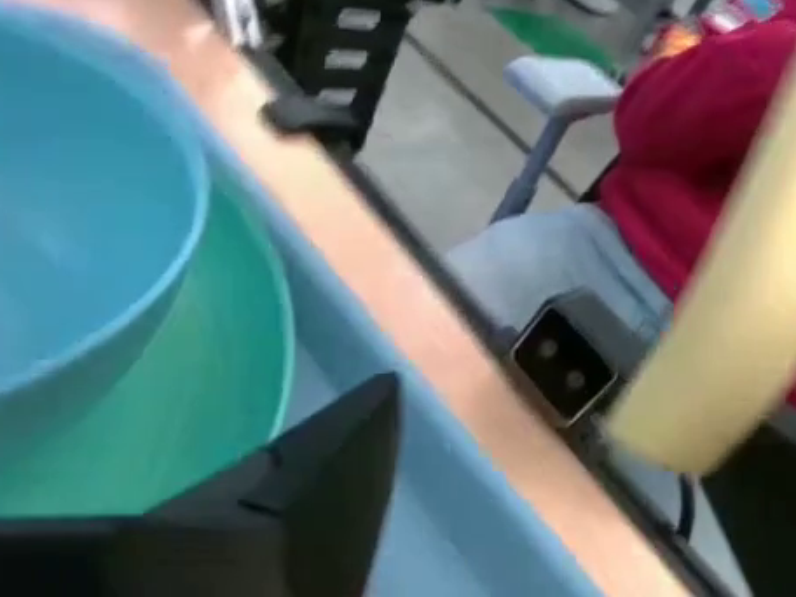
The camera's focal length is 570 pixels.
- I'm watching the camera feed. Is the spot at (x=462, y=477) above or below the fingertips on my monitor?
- In the photo, the spot at (x=462, y=477) is below the fingertips.
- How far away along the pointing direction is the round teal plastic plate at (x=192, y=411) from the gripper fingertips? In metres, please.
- 0.058m from the fingertips.
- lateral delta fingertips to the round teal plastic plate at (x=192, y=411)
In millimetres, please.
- It's 102mm to the left.
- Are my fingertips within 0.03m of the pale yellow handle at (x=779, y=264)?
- no
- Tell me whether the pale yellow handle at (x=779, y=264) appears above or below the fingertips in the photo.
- In the photo, the pale yellow handle at (x=779, y=264) is above the fingertips.
